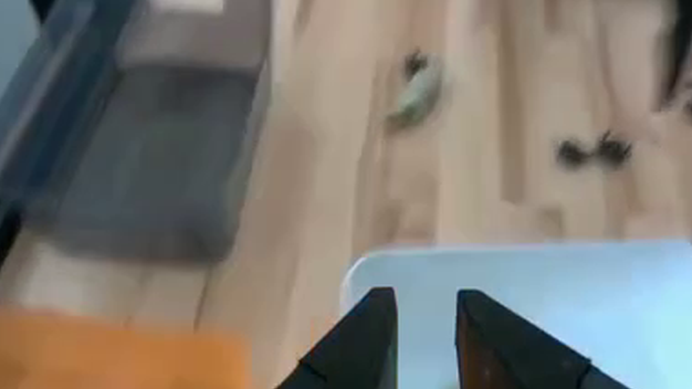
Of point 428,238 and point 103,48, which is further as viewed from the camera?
point 103,48

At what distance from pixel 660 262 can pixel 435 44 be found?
0.885 feet

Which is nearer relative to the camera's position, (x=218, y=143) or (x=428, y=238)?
(x=428, y=238)

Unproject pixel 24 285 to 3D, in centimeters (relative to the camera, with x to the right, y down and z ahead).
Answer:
(-19.9, 5.7, 37.3)

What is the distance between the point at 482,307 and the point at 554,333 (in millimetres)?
284

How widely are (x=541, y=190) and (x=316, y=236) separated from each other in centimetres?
16.3

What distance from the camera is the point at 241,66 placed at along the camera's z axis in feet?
1.51

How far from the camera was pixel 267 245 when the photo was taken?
15.38 inches

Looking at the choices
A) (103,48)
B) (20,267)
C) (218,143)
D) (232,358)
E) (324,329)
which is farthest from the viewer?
(103,48)

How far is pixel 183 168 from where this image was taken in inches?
16.68

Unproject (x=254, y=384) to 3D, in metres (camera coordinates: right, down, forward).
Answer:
(-0.052, 0.109, 0.339)

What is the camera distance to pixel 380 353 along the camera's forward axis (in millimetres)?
77

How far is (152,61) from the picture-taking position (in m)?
0.48

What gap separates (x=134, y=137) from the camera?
44.2cm

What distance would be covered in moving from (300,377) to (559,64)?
1.561 ft

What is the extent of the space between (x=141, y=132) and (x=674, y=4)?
13.98 inches

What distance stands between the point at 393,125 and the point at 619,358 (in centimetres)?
22.5

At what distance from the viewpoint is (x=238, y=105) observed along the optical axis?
45.7cm

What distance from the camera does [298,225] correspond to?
1.309 feet

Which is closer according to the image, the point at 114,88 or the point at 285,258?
the point at 285,258

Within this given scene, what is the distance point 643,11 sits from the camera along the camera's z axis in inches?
20.85

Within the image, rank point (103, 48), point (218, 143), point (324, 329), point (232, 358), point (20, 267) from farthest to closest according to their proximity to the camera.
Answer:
point (103, 48) > point (218, 143) > point (20, 267) > point (324, 329) > point (232, 358)

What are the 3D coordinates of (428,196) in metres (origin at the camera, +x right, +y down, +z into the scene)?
(0.058, 0.002, 0.413)
